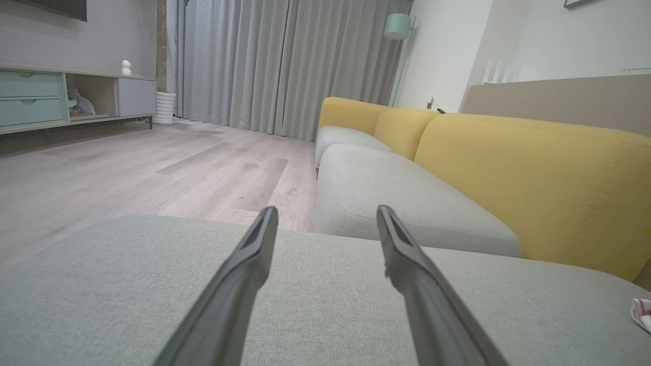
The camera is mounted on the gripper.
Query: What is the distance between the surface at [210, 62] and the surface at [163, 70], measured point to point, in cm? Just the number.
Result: 73.8
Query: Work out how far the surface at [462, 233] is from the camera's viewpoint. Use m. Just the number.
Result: 0.656
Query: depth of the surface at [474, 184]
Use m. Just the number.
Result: 1.004
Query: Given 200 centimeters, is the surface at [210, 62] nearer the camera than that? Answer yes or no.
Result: No.
